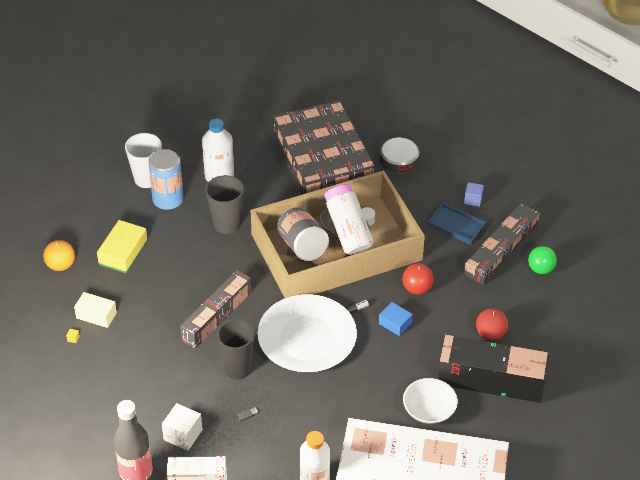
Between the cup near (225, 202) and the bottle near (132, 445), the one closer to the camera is the bottle.
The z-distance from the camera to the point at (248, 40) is 3.53 m.
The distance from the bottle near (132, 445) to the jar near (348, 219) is 0.68 m.
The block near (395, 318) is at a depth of 2.93 m.
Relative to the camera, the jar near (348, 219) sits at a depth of 2.98 m.
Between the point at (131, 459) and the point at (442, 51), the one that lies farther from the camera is the point at (442, 51).
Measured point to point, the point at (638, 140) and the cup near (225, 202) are 0.95 m apart.
